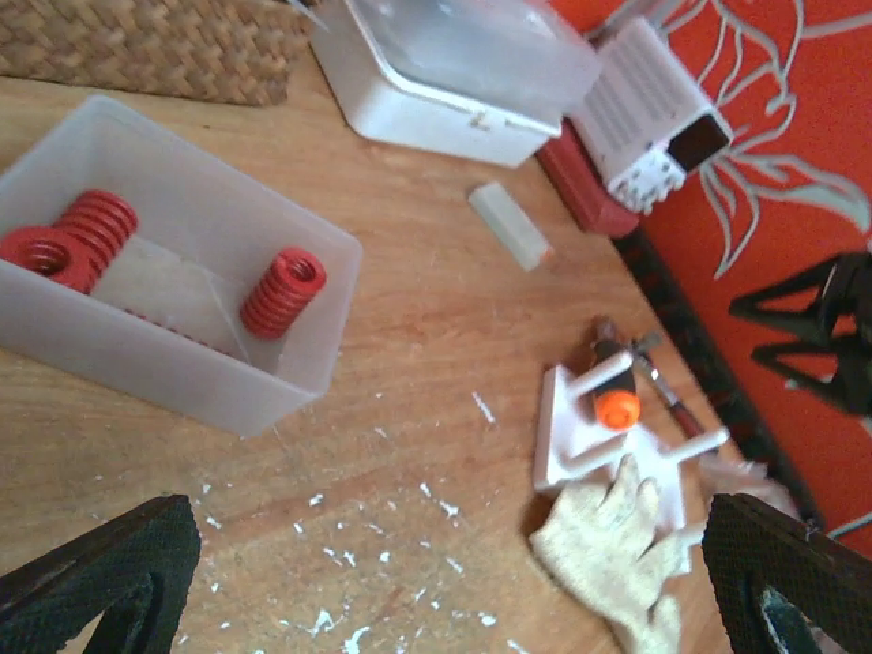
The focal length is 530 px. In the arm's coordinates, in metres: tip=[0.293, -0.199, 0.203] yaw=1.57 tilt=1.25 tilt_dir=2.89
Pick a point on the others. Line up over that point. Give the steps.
Others: pixel (61, 245)
Where the gripper would land: below the image
Offset right in the image ≈ -0.102 m
Offset up in the image ≈ 0.130 m
Image right, in the arm's axes = (cos(yaw), sin(yaw)) = (cos(1.57), sin(1.57)) = (0.001, 1.000)
Image up, in the arm's axes = (-sin(yaw), cos(yaw)) = (-1.000, 0.001)
Move = offset right × image right + offset up × image up = -0.102 × (0.001, 1.000) + 0.130 × (-1.000, 0.001) = (-0.130, -0.102) m
New position = tip + move = (0.293, -0.199) + (-0.130, -0.102) = (0.163, -0.301) m
Distance to move = √((-0.130)² + (-0.102)²) = 0.165 m
Already lined up (within 0.02 m)? 0.165 ≥ 0.02, so no
